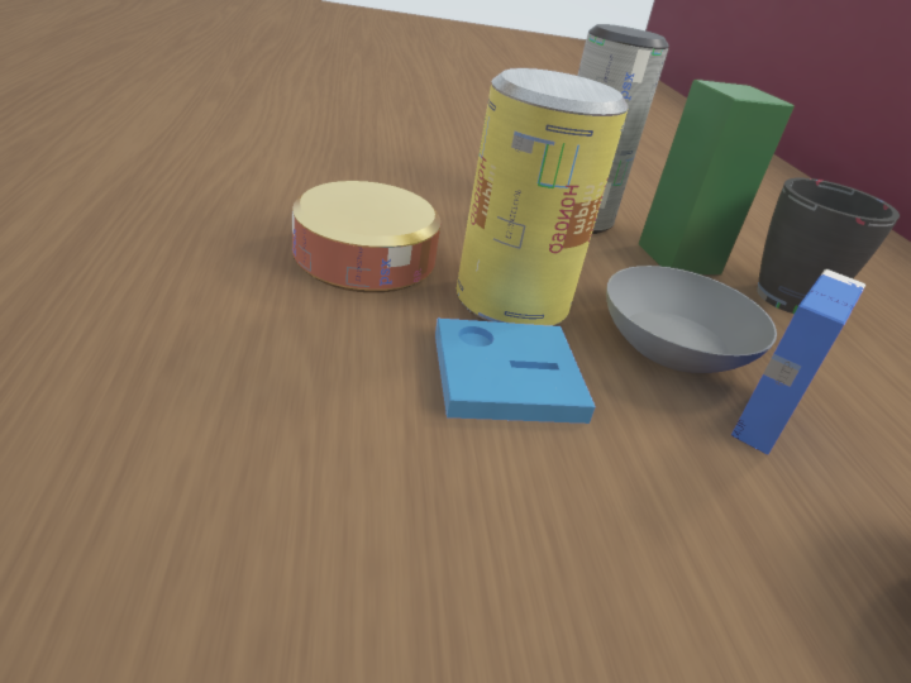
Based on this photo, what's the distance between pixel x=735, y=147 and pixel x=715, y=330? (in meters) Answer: 0.11 m
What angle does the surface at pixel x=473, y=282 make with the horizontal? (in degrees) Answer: 90 deg
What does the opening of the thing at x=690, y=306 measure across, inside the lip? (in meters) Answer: 0.09 m
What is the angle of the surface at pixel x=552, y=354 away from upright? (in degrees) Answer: 90 deg
